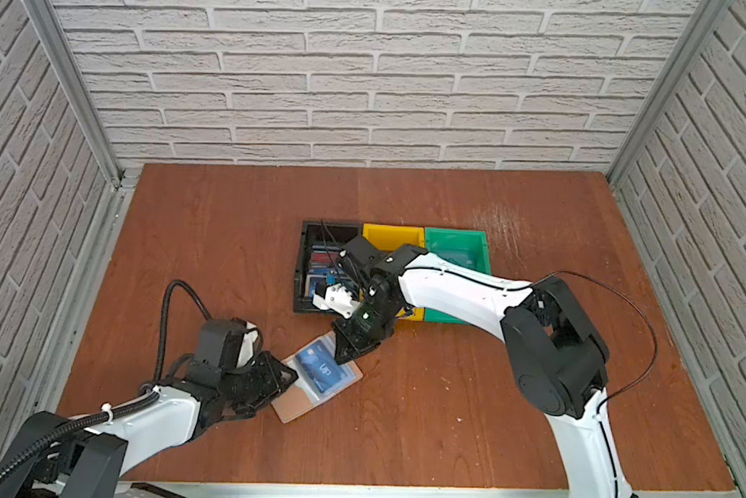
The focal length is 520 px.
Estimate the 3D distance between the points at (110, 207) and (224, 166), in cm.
27.9
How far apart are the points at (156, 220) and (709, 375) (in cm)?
113.7
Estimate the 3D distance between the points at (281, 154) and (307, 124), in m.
0.112
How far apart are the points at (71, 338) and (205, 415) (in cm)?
46.6
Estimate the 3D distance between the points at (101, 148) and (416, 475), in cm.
93.8
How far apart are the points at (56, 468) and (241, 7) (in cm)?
79.9
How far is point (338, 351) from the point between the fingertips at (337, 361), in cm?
2.8
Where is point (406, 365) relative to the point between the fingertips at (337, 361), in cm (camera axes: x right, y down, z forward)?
12.4, 1.5, 2.8
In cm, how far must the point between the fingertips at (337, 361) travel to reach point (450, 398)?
20.5
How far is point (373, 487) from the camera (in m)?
0.820
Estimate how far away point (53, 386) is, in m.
0.927
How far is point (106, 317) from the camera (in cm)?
99.8
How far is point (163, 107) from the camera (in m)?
1.147
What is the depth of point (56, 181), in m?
1.032
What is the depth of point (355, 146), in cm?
123.0
